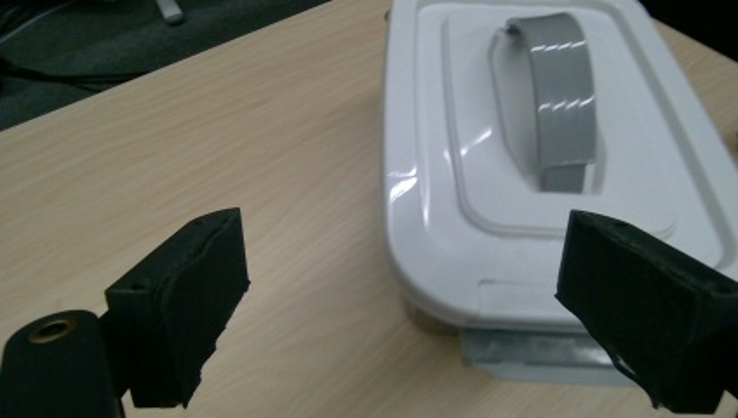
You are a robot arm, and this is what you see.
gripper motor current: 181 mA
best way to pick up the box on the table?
Grip the raised handle on top and lift slowly, in case the lid isn't latched.
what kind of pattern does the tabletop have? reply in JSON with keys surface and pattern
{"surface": "tabletop", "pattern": "light wood grain"}
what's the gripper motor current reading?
The gripper motor current is 181 mA.
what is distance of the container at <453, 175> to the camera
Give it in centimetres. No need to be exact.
~19 cm
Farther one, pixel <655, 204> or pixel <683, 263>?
pixel <655, 204>
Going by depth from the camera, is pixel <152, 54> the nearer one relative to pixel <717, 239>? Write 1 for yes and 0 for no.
0
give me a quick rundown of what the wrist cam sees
A lidded container with a grey handle on top sits on a light wood-look table, towards the right of the view. Two black gripper fingers show at the lower left and right. Past the table edge at the top left there's dark floor with some cables.
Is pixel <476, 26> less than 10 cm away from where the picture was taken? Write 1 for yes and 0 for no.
0
